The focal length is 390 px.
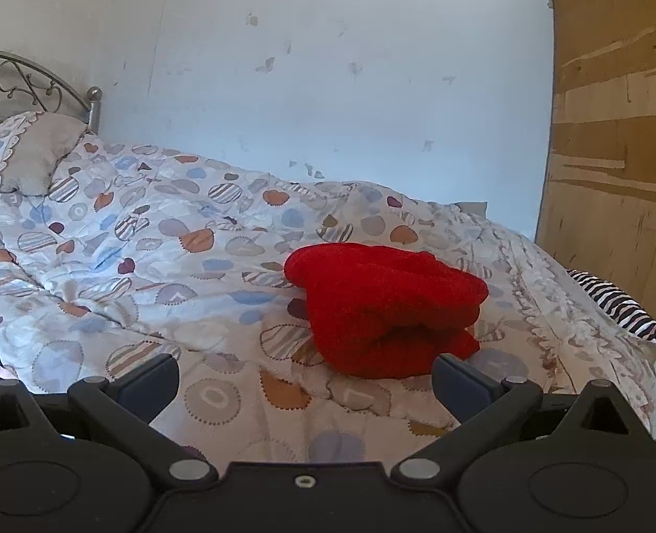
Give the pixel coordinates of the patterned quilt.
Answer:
[133,242]

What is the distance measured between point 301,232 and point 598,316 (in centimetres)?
63.0

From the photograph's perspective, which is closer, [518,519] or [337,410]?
[518,519]

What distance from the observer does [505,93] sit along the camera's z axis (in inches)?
62.76

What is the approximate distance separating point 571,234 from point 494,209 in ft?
1.382

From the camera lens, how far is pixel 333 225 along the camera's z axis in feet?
2.797

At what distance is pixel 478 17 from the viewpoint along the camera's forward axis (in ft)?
4.932

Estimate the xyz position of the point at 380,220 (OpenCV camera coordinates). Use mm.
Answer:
(117, -103, 873)

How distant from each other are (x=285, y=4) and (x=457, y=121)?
98.0 centimetres

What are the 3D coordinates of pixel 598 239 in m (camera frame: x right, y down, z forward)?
(1.007, -0.097, 1.203)

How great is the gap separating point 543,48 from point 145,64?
200.7cm

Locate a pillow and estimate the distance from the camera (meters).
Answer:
(23,161), 0.718 meters

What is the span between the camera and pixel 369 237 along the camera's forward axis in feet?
2.705

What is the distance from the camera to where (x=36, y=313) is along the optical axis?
0.404m

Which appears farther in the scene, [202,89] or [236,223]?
[202,89]

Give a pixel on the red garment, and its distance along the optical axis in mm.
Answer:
(387, 307), 364 mm

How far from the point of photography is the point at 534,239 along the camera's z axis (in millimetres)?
1744

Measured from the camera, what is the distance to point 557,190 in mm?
1544

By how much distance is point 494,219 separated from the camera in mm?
1748
